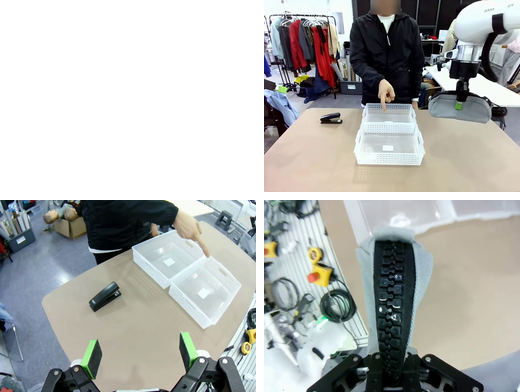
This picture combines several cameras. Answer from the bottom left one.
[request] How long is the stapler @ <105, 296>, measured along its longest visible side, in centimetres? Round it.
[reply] 12 centimetres or so.
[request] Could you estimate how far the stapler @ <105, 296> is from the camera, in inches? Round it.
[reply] About 19 inches.
